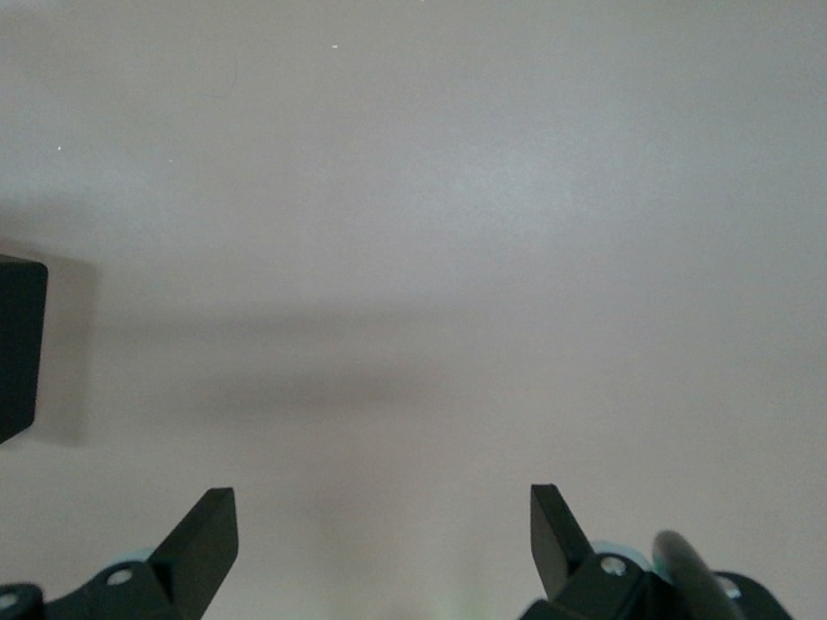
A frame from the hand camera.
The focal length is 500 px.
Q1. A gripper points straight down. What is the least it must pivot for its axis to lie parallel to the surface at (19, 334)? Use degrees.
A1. 7 deg.

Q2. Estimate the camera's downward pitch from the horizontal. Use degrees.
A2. 81 deg.

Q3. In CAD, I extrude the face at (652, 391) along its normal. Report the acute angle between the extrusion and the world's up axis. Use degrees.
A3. 0 deg.

